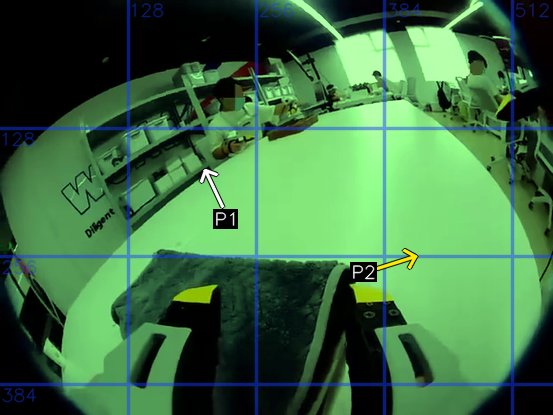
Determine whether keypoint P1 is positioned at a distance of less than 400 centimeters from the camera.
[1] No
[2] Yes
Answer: 2
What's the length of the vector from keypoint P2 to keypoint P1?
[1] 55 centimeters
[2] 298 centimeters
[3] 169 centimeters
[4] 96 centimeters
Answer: 2
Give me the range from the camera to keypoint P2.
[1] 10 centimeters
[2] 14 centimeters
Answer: 2
